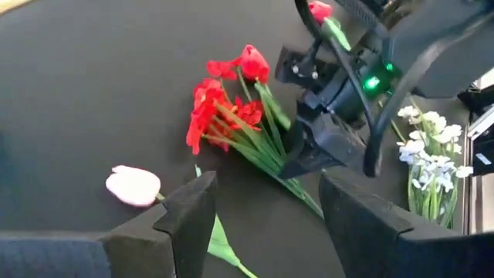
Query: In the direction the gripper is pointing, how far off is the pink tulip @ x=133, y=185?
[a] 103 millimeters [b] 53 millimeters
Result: [a]
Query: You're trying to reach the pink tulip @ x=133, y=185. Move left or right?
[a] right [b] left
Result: [b]
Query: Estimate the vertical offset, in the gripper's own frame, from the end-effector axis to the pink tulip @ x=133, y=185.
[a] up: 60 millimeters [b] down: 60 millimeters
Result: [b]
